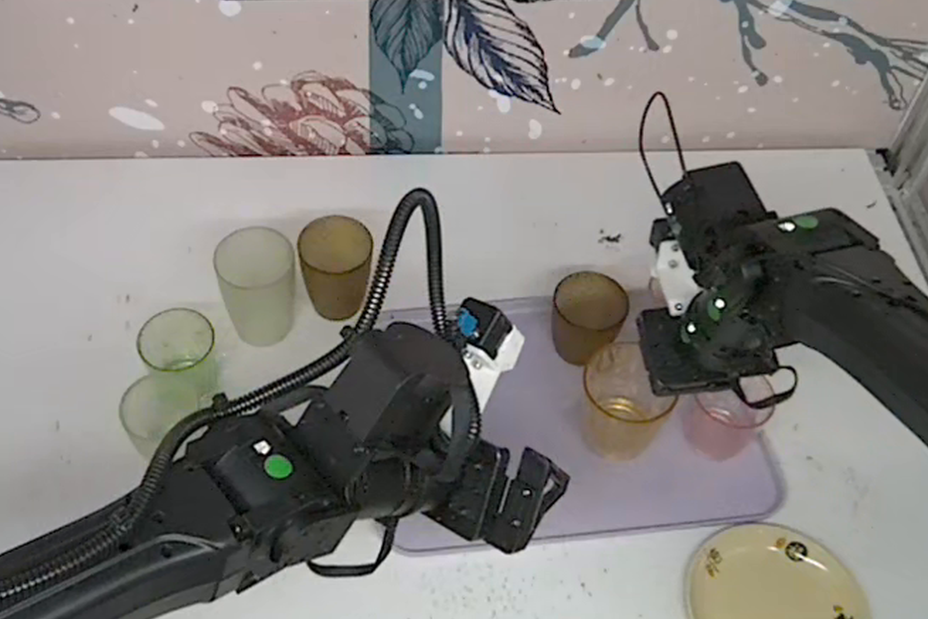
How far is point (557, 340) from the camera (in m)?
1.049
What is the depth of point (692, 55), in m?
1.167
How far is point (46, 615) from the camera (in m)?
0.465
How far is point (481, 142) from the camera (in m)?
1.246
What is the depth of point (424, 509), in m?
0.655
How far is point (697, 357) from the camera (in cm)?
79.6
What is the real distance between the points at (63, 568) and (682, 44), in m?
0.923
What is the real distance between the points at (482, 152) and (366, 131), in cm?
14.6
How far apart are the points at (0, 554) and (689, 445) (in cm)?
69.6
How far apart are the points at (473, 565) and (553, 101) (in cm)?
56.4
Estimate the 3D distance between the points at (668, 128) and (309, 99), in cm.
54.2
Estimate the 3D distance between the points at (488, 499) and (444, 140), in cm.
66.0
